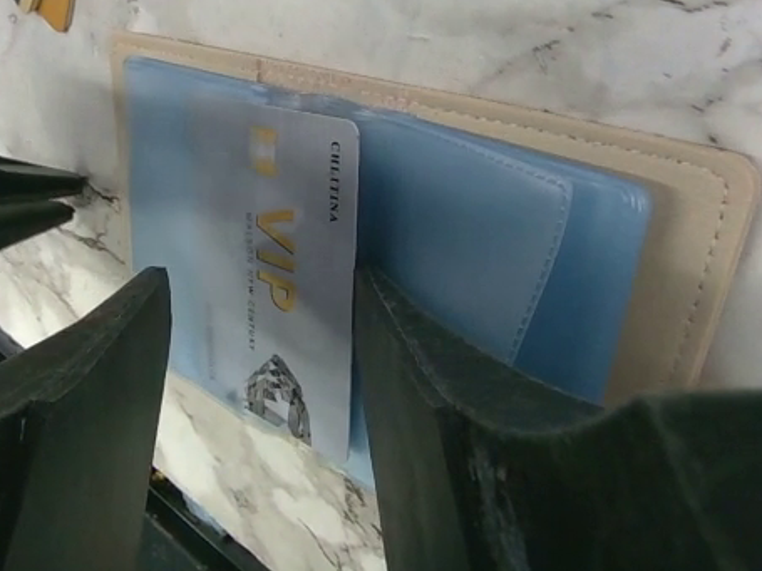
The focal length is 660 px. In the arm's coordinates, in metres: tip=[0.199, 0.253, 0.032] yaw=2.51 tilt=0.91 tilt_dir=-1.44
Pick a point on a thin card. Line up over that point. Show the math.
Thin card: at (277, 180)
Spot straight below the gripper: (278, 275)
Gap right in the picture ≈ 0.001 m
Gap up in the picture ≈ 0.023 m
Picture right, in the arm's axes = (cos(yaw), sin(yaw)) = (cos(2.51), sin(2.51)) = (-0.807, 0.590)
Picture up, in the arm's axes = (-sin(yaw), cos(yaw)) = (-0.590, -0.807)
Move = gap right × picture right + gap up × picture up = 0.001 × (-0.807, 0.590) + 0.023 × (-0.590, -0.807) = (-0.014, -0.018) m
Goal = tip + move = (0.199, 0.253) + (-0.014, -0.018) = (0.185, 0.235) m
Length of the move = √((-0.014)² + (-0.018)²) = 0.023 m
Lined up already (within 0.02 m)? 0.023 ≥ 0.02, so no
